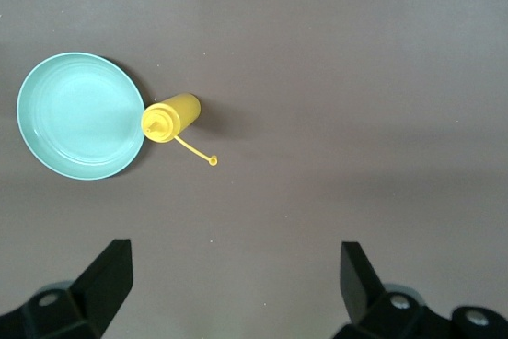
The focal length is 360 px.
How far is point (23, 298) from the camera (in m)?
0.627
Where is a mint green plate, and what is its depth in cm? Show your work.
Position in the image: (79, 103)
Edges: (78, 178), (82, 53)
Size in the image = sqrt((82 - 78)^2 + (178 - 53)^2) = 125 px
Physical size ≈ 19.6 cm
Distance = focal length * physical size / size in the image = 360 * 19.6 / 125 = 56.4 cm
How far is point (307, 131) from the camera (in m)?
0.566
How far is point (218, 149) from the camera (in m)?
0.573
